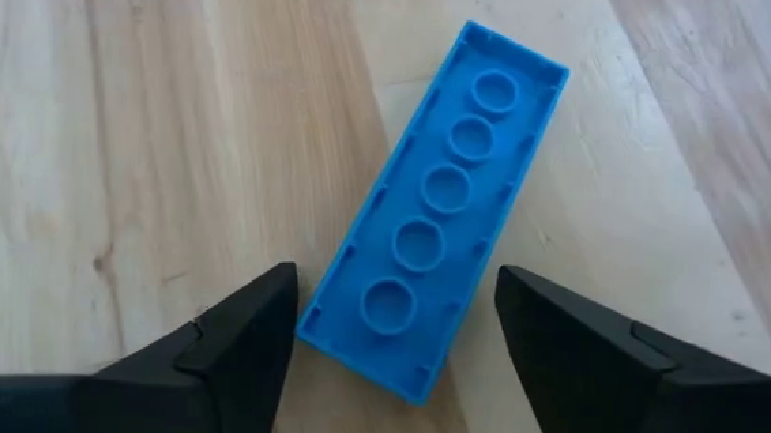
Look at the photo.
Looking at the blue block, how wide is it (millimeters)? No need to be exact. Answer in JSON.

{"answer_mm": 29}

